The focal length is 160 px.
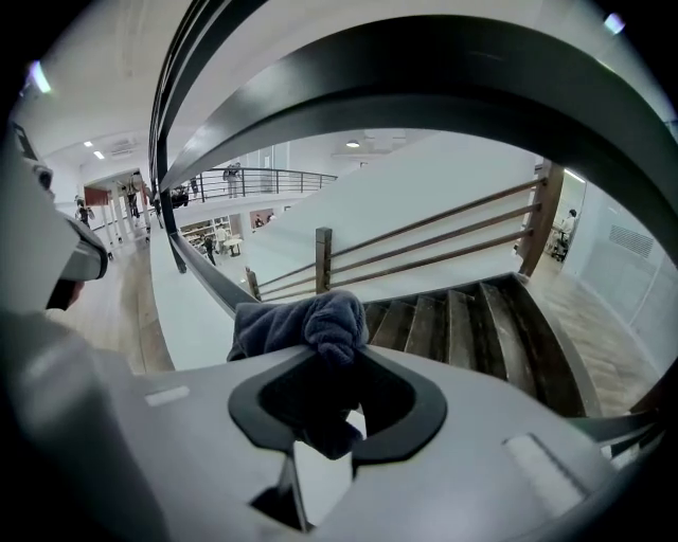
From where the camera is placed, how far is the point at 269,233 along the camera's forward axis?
2.467 m

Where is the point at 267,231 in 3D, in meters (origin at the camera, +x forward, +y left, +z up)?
(2.488, 1.252, 0.579)

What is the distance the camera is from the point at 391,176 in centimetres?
126.7

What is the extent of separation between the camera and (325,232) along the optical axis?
1751mm

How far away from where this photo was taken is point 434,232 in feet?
4.029

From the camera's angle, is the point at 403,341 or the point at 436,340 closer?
the point at 436,340

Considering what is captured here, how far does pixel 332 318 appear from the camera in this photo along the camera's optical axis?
0.097 meters

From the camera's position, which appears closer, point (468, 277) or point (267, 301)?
point (468, 277)

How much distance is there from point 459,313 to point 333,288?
1.478m

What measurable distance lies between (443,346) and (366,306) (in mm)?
904

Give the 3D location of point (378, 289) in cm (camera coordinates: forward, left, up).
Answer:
(169.2, -38.9, -25.4)

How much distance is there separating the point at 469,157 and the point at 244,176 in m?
5.330

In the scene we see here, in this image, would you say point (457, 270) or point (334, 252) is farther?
point (334, 252)

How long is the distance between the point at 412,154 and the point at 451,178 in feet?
1.239

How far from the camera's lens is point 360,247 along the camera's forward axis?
5.302ft

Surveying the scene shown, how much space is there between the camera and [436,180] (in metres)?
1.084

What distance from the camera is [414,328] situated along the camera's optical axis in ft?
3.339

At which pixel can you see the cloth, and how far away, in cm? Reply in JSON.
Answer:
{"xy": [302, 323], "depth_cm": 10.7}
